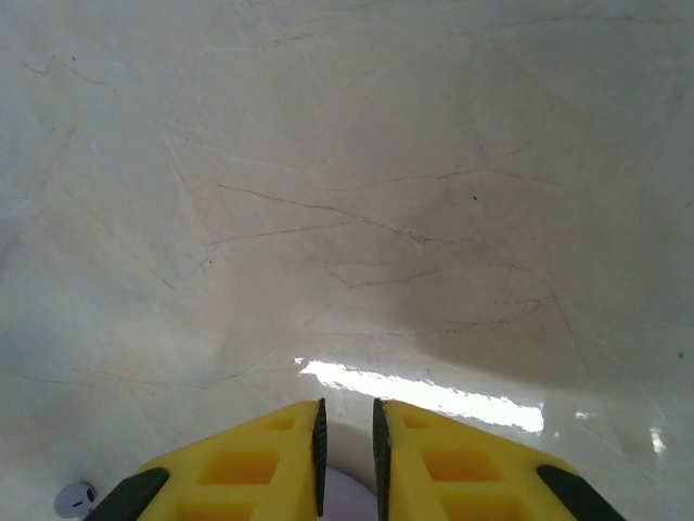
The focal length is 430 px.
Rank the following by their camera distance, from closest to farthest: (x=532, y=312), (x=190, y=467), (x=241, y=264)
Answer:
1. (x=190, y=467)
2. (x=532, y=312)
3. (x=241, y=264)

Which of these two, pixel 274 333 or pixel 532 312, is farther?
pixel 274 333

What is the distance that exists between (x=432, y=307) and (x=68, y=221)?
123 millimetres

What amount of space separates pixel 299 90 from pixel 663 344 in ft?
0.29

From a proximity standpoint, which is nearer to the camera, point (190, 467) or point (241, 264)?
point (190, 467)

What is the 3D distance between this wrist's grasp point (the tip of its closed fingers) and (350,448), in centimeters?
3.7

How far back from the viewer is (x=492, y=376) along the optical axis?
0.10 metres

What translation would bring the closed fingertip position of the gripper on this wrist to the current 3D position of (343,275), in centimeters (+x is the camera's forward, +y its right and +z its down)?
(1.2, -0.1, -3.2)

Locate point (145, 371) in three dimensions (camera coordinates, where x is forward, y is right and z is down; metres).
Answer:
(0.153, -0.071, 0.040)

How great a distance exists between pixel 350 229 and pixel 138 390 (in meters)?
0.11

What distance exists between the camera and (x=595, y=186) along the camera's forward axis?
0.249ft

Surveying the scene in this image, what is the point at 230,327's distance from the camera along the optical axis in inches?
4.99

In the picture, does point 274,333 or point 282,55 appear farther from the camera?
point 274,333

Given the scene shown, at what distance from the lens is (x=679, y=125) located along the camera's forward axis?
0.224 ft

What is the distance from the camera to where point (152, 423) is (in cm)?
16.3

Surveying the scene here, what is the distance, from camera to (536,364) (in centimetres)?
9.2

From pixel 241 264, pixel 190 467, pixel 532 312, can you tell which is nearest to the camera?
pixel 190 467

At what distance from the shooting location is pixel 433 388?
10.5 centimetres

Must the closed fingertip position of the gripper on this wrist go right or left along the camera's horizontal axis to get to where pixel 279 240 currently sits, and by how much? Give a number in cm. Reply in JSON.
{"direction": "left", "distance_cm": 1.7}

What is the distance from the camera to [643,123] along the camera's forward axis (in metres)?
0.07

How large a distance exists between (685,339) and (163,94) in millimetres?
127

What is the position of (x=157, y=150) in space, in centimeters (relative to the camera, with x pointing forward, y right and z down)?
(11.4, -5.0, -3.0)

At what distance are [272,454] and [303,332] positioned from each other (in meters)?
0.05

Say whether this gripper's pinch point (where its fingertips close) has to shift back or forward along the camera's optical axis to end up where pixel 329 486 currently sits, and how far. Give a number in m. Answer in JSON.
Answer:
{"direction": "forward", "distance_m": 0.033}

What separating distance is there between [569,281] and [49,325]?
0.18 meters

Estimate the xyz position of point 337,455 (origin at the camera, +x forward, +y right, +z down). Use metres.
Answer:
(0.127, -0.001, 0.058)

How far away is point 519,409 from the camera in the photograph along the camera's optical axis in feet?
0.32
